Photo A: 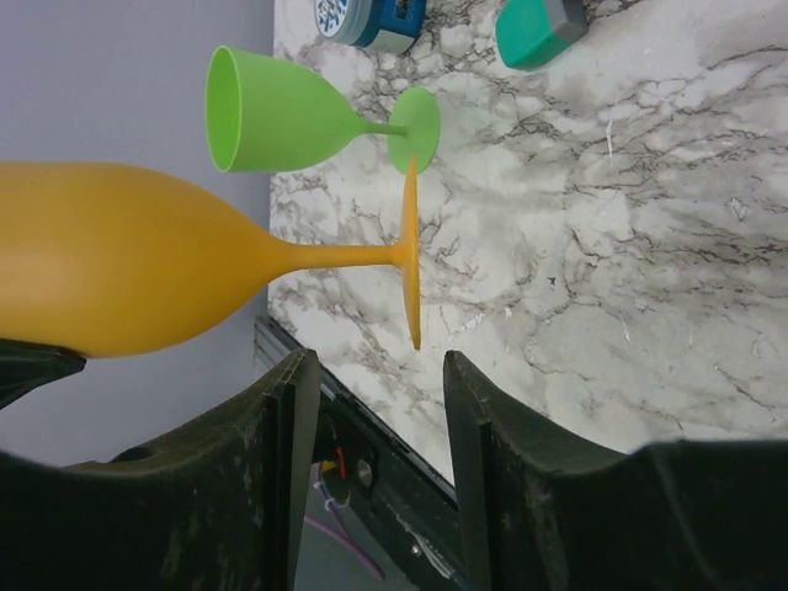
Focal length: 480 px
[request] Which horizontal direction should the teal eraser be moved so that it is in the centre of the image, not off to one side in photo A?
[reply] left
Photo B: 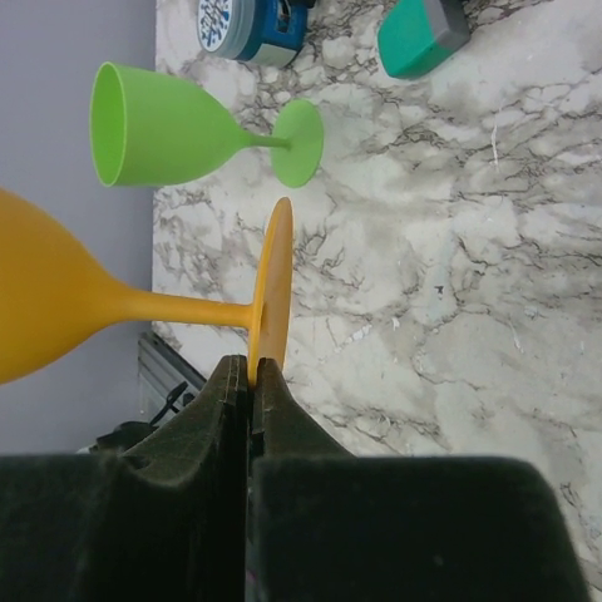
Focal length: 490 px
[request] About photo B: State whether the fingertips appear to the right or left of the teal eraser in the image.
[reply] left
